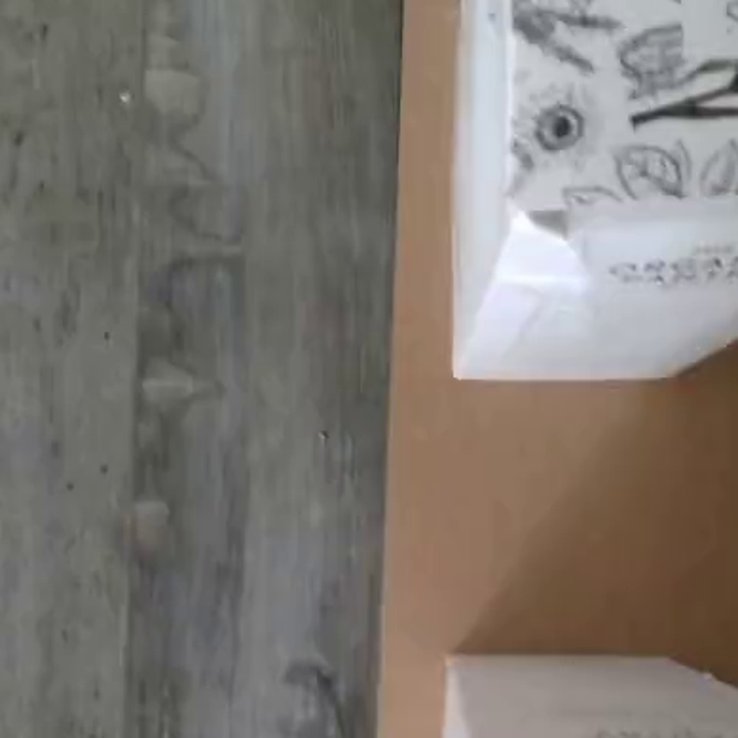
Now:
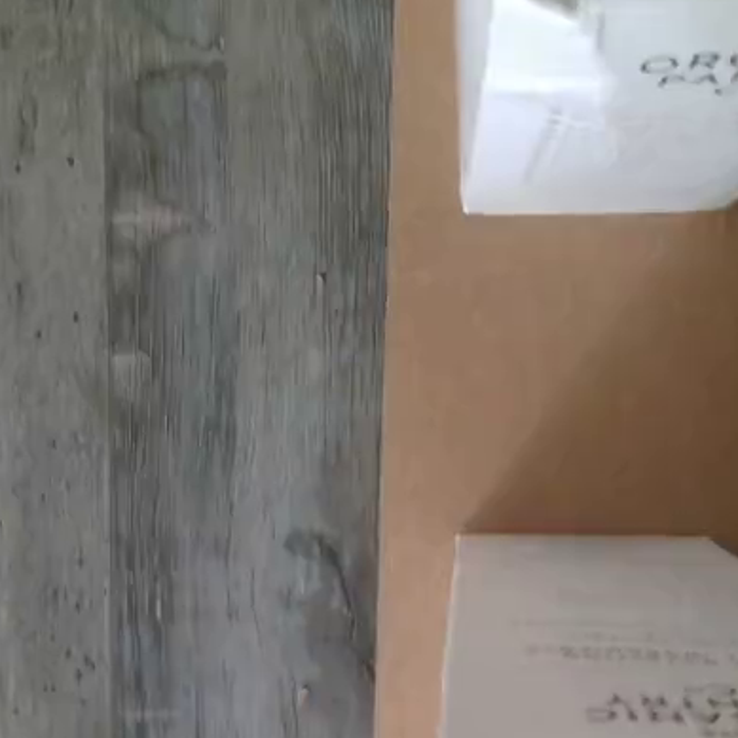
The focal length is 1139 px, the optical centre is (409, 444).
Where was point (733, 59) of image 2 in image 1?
[674, 265]
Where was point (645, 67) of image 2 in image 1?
[613, 270]
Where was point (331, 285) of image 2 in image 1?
[331, 443]
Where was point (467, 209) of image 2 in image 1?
[458, 376]
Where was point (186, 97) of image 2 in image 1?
[210, 283]
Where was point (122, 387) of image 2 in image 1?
[142, 534]
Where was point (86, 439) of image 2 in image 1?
[107, 580]
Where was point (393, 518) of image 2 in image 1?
[392, 643]
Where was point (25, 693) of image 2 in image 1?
out of view
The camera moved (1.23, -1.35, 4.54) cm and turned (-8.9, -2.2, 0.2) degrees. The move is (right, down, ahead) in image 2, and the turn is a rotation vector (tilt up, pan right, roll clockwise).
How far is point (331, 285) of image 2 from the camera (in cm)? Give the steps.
Same point in image 1: (331, 443)
Lens distortion: small
Corrected for the turn = (331, 443) rotated by (8.9, 2.2, -0.2) degrees = (374, 265)
Shift in x = 374 - 331 = 43 px
Pixels from centre = 374 - 409 = -35 px
Depth = (focal length * move right - pixels from centre * move ahead) / shift = (1139 * 1.23 - (-35) * 4.54) / 43 = (1400.97 - (-158.9)) / 43 = 1559.87 / 43 = 36.3 cm
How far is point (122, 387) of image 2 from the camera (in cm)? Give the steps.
Same point in image 1: (142, 534)
Lens distortion: small
Corrected for the turn = (142, 534) rotated by (8.9, 2.2, -0.2) degrees = (188, 358)
Shift in x = 188 - 122 = 66 px
Pixels from centre = 188 - 409 = -221 px
Depth = (focal length * move right - pixels from centre * move ahead) / shift = (1139 * 1.23 - (-221) * 4.54) / 66 = (1400.97 - (-1003.34)) / 66 = 2404.31 / 66 = 36.4 cm
